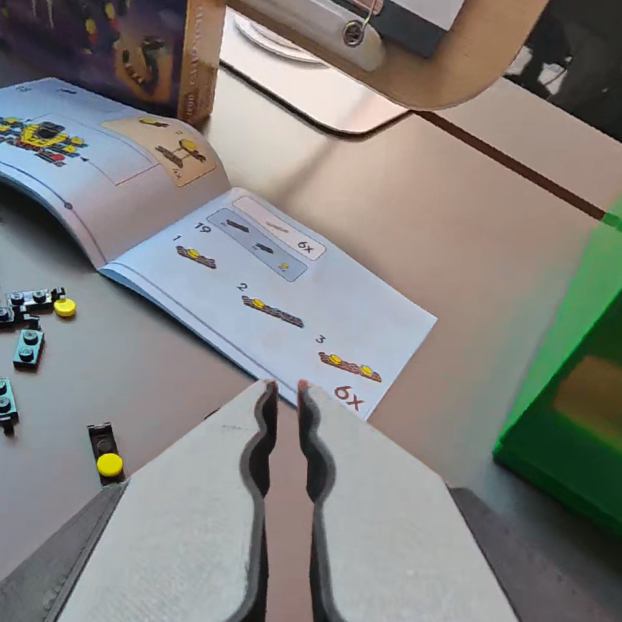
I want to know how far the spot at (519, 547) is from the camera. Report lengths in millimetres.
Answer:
78 mm.
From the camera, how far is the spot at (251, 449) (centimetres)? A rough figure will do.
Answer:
10 cm.
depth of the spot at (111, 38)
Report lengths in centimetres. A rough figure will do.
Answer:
32 cm.
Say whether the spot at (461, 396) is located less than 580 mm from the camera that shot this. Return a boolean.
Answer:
True
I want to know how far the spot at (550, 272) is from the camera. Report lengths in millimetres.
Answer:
359 mm.
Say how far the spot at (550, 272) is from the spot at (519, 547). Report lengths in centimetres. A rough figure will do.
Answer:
31 cm.
